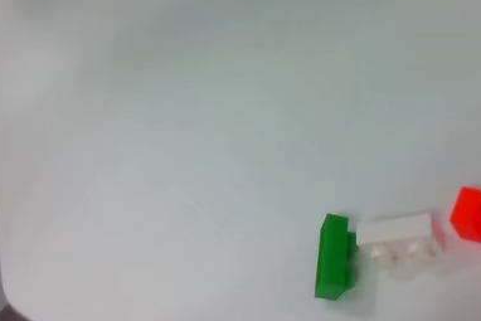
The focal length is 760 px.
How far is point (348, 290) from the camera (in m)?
0.31
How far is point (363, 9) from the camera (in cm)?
40.8
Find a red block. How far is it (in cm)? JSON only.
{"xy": [474, 218], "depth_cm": 29.2}
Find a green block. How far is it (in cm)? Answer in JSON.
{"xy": [336, 243], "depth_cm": 31.4}
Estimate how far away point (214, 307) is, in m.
0.34
